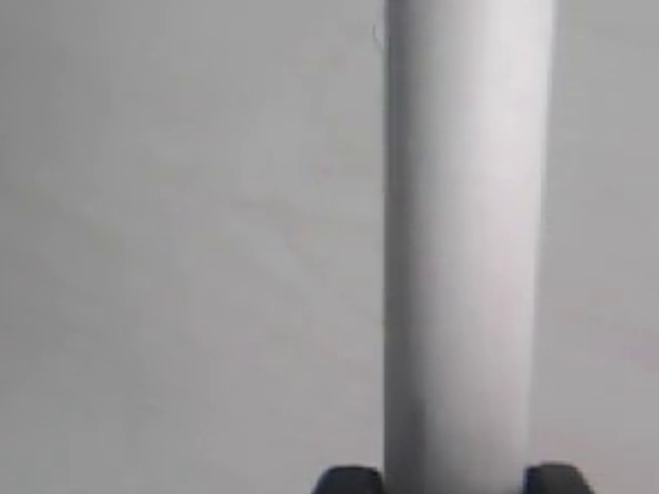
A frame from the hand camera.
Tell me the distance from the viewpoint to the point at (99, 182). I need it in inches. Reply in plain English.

The point at (99, 182) sits about 9.8 in away.

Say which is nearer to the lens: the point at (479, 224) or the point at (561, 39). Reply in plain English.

I'd say the point at (479, 224).

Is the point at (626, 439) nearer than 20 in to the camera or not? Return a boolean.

True

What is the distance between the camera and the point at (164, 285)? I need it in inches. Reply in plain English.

About 9.7 in.

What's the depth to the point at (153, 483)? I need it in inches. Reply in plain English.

The point at (153, 483) sits about 10.0 in away.

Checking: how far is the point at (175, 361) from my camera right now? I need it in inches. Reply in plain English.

Estimated at 9.8 in.

